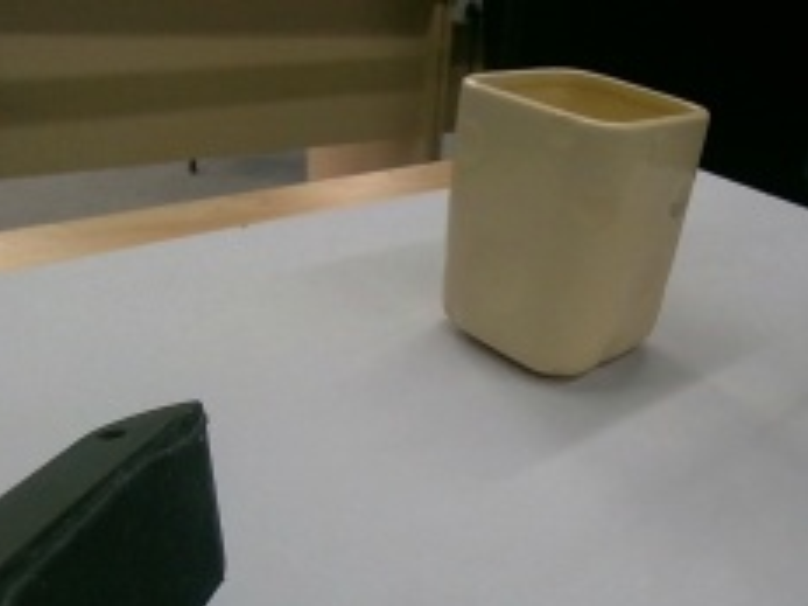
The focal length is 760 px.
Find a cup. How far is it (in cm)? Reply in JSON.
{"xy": [571, 215], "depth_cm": 28.7}
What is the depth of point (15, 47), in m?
1.291
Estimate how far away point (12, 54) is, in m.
1.293
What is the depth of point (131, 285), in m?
0.361
